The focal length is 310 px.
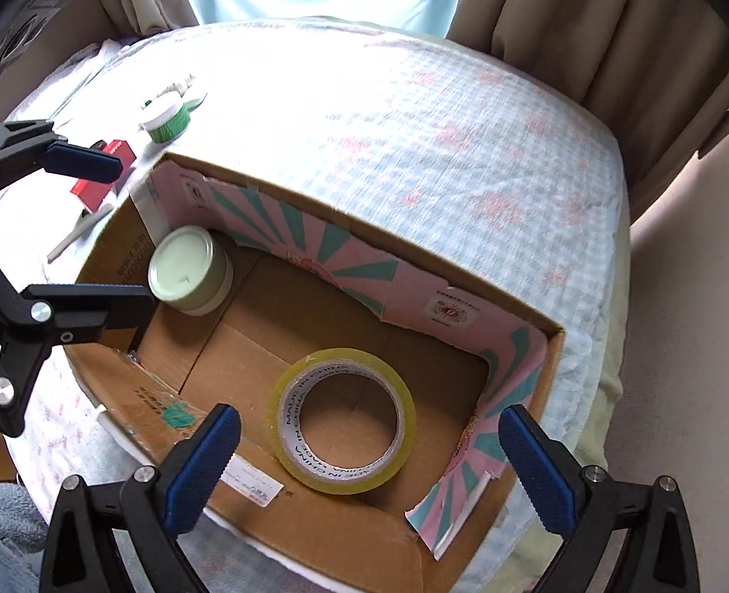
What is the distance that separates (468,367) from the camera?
0.222 metres

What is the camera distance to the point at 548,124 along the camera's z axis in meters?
0.344

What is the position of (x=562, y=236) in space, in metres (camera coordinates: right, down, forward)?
(0.213, -0.069, 0.277)

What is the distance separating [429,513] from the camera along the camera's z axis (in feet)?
0.523

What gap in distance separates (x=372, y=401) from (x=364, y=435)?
0.089 ft

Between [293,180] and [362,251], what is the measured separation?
0.560 feet

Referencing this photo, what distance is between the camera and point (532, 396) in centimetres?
13.2

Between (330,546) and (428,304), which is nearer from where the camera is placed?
(330,546)

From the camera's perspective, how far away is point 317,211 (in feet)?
0.555

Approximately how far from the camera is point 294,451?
17.7 cm

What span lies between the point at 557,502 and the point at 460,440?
0.148 meters

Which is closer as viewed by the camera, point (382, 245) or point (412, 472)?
point (382, 245)

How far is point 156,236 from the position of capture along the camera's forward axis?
22.2 centimetres

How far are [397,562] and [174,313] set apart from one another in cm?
26.9

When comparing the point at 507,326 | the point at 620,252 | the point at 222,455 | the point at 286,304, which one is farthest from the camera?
the point at 620,252

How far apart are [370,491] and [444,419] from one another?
0.255 ft

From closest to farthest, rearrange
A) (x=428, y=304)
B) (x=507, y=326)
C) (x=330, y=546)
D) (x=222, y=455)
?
1. (x=222, y=455)
2. (x=330, y=546)
3. (x=507, y=326)
4. (x=428, y=304)

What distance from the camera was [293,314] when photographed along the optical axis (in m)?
0.246

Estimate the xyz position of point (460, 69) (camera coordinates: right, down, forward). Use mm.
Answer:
(155, -380, 385)

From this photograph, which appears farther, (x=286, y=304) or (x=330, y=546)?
(x=286, y=304)

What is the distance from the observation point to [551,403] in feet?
0.686

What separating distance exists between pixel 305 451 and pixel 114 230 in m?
0.230

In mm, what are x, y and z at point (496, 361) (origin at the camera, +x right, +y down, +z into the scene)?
(95, 45, 202)
